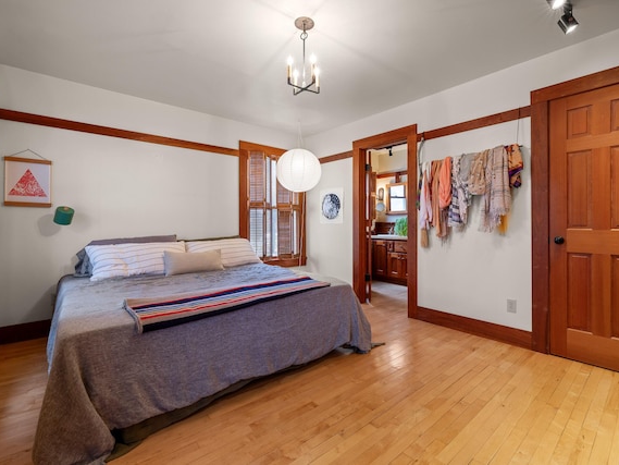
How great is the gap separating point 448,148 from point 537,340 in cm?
202

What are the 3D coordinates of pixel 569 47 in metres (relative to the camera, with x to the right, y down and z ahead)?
(2.15, -1.53, 2.46)

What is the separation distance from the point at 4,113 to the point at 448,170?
432 cm

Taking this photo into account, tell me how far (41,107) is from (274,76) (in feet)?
7.62

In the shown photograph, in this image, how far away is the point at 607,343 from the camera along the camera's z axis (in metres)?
2.29

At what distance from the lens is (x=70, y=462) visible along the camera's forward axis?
143 cm

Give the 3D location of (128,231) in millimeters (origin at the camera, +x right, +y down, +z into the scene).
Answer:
(-2060, -12, 3585)

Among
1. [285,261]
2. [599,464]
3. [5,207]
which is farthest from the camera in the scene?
[285,261]

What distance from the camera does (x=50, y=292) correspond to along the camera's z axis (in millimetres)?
3168

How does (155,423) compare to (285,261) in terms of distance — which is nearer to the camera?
(155,423)

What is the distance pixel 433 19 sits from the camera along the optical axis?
2.17 meters

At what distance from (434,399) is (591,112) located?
99.1 inches

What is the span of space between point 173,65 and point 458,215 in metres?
3.10

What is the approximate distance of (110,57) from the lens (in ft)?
9.05

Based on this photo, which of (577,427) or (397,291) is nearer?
(577,427)

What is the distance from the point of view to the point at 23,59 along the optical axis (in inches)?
112

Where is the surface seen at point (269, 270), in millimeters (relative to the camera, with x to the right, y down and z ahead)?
(-413, 397, 3204)

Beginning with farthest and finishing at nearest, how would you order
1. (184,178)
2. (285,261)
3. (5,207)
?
(285,261)
(184,178)
(5,207)

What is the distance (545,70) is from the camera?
2.59m

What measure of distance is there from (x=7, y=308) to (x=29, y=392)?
1356 millimetres

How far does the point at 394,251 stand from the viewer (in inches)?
222

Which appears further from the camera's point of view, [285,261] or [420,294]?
[285,261]

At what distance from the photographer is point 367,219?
434 centimetres
